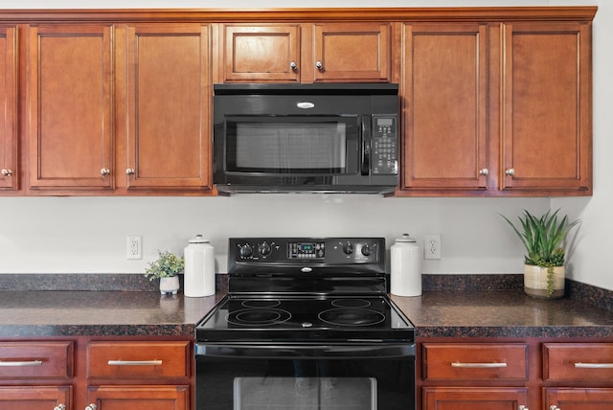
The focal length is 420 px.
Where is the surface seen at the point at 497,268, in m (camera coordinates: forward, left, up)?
(2.07, -0.95, -0.32)

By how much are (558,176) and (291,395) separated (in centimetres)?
139

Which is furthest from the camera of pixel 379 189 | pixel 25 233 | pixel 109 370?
pixel 25 233

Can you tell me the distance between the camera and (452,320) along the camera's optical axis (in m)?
1.51

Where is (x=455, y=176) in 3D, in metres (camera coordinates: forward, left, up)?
(1.76, -0.63, 0.12)

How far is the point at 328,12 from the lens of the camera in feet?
5.78

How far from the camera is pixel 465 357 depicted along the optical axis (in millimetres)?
1435

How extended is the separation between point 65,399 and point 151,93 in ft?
3.95

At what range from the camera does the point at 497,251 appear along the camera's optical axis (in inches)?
81.9

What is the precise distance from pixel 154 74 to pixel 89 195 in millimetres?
589

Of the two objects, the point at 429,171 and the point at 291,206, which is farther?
the point at 291,206

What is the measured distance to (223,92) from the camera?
1.73m

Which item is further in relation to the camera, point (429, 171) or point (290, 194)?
point (290, 194)

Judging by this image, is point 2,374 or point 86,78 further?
point 86,78

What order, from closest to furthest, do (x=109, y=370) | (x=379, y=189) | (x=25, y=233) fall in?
(x=109, y=370), (x=379, y=189), (x=25, y=233)

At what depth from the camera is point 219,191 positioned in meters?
1.80

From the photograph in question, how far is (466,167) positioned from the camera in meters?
1.76

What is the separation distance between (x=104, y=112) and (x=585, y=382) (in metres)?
2.10

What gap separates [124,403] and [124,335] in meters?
0.23

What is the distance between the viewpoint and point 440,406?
4.70 feet

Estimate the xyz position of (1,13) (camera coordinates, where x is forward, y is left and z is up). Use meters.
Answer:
(1.76, 1.28, 0.80)

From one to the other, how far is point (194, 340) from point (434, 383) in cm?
84

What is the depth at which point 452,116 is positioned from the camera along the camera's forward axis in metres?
1.76
